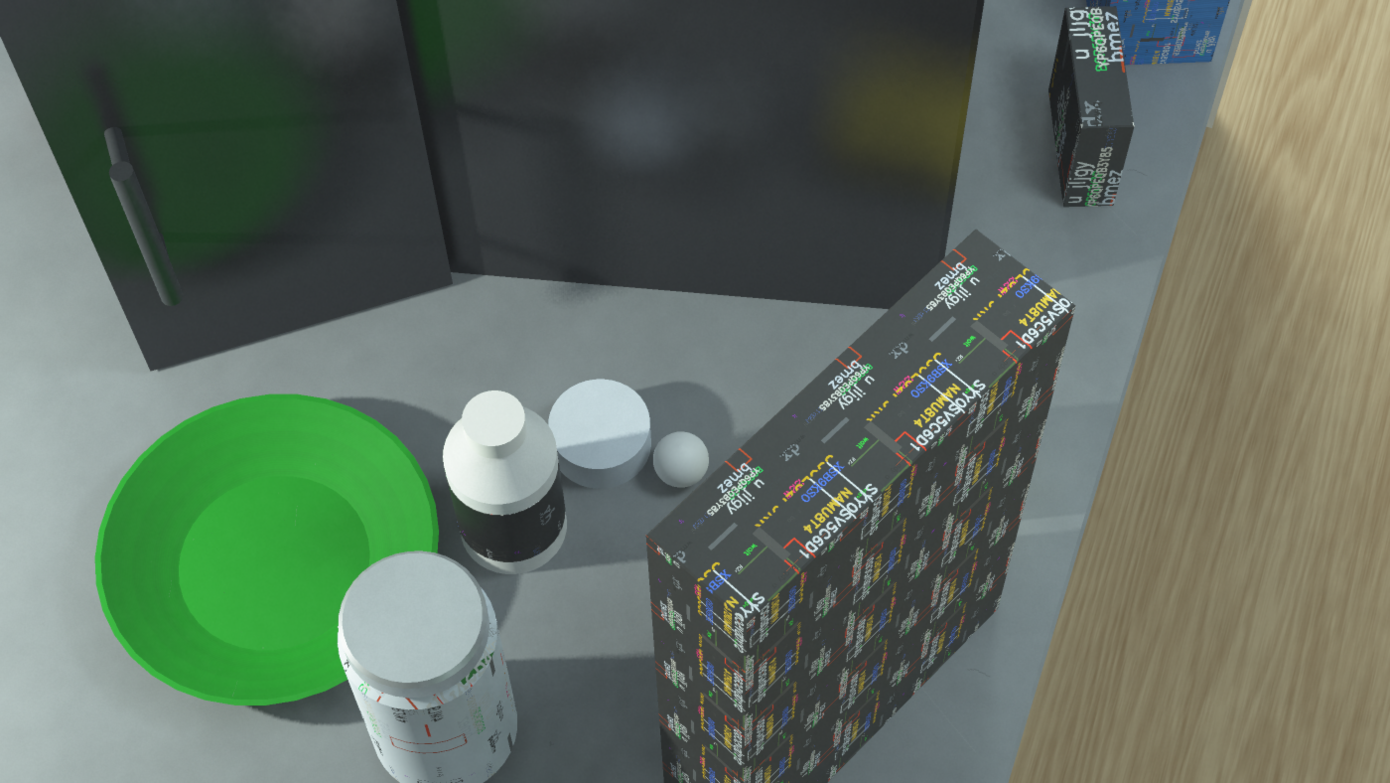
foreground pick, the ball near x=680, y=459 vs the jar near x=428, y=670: the jar
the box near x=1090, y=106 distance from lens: 1.23 m
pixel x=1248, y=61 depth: 2.28 m
